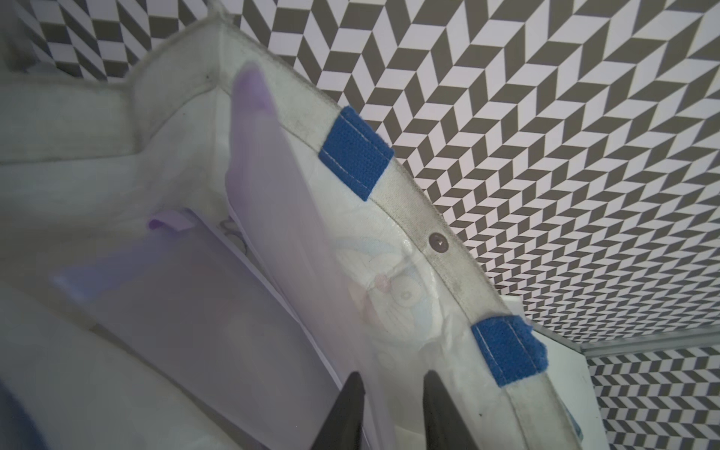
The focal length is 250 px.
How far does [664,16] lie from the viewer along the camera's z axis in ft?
0.628

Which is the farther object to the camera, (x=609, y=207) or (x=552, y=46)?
(x=609, y=207)

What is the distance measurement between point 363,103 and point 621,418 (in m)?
0.903

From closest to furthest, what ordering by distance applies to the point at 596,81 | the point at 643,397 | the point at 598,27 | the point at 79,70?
the point at 598,27 < the point at 596,81 < the point at 79,70 < the point at 643,397

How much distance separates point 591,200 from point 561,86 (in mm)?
168

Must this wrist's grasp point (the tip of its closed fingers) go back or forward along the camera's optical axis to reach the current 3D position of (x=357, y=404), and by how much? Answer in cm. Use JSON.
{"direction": "back", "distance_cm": 2.2}

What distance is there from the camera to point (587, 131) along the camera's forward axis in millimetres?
264

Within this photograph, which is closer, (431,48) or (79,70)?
(431,48)

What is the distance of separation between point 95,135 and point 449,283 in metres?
0.197

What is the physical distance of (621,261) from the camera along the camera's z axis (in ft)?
1.335

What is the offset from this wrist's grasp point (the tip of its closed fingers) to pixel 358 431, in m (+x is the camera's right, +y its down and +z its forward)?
(-0.005, 0.008, -0.016)

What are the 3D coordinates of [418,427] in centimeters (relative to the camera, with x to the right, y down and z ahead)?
(3.9, 15.7, 21.7)

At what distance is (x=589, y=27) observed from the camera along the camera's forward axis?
20.2 centimetres

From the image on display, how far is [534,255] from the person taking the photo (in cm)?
42.9

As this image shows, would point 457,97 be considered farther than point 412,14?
Yes

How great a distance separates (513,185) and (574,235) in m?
0.147

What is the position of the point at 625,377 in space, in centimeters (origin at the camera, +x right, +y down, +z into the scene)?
(64.0, 34.1, 63.4)

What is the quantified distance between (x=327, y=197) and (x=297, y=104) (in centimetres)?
5.7

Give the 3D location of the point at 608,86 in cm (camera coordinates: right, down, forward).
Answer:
(21.6, -12.8, 23.0)

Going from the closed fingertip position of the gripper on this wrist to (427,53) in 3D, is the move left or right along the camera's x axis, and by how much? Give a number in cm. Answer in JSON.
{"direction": "right", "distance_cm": 4.9}

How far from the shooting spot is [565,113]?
0.253 metres

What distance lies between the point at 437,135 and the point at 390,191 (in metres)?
0.161

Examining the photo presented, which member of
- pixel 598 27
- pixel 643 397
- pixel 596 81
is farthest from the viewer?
pixel 643 397

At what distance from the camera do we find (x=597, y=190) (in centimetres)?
31.7

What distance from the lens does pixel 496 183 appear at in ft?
1.083

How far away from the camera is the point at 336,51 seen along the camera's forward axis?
23.4 centimetres

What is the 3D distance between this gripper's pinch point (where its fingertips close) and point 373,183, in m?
0.104
